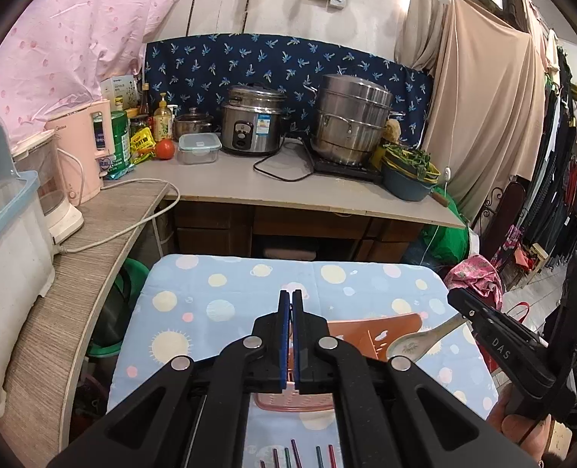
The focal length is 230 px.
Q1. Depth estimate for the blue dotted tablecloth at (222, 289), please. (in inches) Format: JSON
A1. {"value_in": 16.0}

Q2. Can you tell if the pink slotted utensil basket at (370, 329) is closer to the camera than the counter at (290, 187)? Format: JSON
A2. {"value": true}

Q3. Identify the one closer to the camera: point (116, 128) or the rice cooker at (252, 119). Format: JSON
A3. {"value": "point (116, 128)"}

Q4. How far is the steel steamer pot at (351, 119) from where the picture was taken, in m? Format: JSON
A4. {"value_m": 0.697}

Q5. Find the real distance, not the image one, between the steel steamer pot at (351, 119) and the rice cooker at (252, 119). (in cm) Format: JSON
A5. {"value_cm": 34.0}

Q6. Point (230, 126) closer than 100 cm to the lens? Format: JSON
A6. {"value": true}

